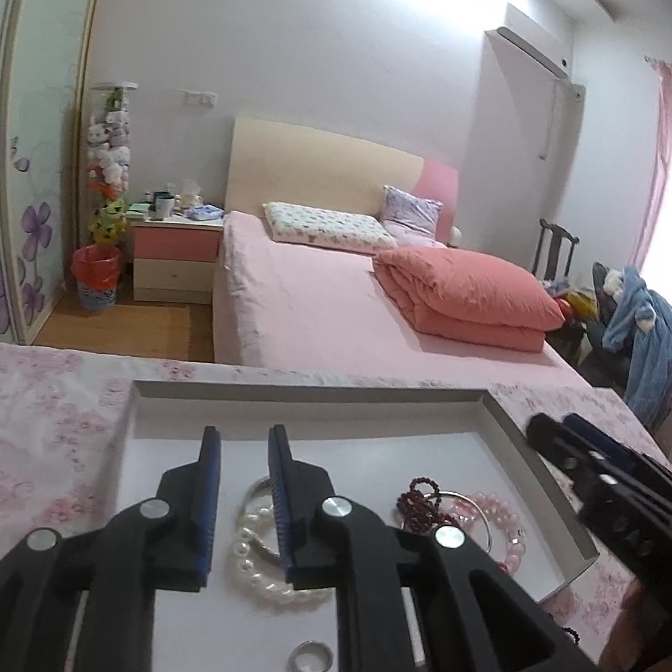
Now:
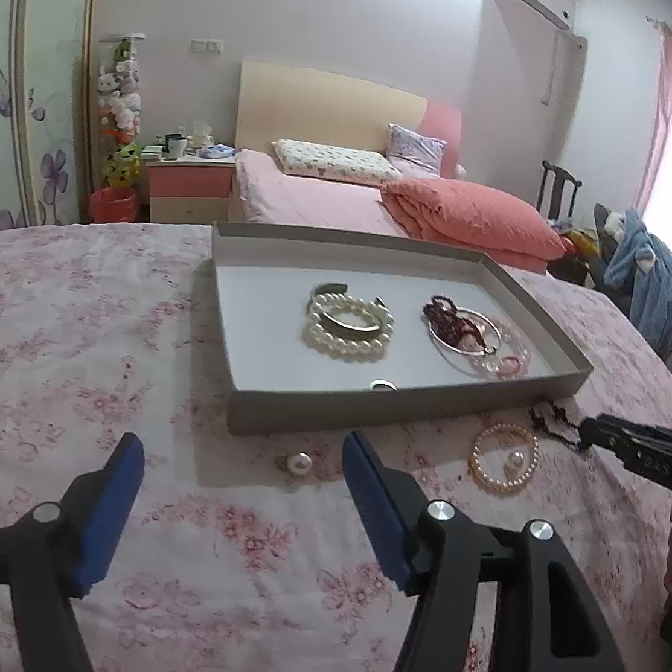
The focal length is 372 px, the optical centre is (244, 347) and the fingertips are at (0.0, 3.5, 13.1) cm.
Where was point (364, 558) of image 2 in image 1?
out of view
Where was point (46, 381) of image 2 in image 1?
out of view
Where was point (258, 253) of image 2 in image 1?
[189, 416]
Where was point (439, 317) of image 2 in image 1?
[417, 512]
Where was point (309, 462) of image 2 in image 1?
out of view
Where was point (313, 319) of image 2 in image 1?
[242, 546]
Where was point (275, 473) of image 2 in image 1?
out of view
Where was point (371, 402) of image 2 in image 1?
out of view
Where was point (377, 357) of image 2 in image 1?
[317, 603]
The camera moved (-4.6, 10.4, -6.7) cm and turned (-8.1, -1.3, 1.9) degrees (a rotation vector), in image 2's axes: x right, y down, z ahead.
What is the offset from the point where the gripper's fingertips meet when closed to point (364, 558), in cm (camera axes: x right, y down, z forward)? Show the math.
In image 1: out of view, so can't triangulate
Estimated depth ≈ 14.7 cm
Right of the camera ≈ 5.6 cm
Down from the camera ≈ 9.9 cm
From the fingertips = (right, down, depth) − fingertips = (5.6, 9.9, 14.7) − (0.0, 3.5, 13.1) = (5.6, 6.4, 1.6) cm
Between the fingers? no
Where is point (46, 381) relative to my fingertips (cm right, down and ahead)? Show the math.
In image 1: out of view, so can't triangulate
Estimated depth ≈ 21.1 cm
Right of the camera ≈ -12.5 cm
Down from the camera ≈ 2.1 cm
From the fingertips = (right, down, depth) − fingertips = (-12.5, 2.1, 21.1) − (0.0, 3.5, 13.1) = (-12.5, -1.4, 8.0) cm
Between the fingers? no
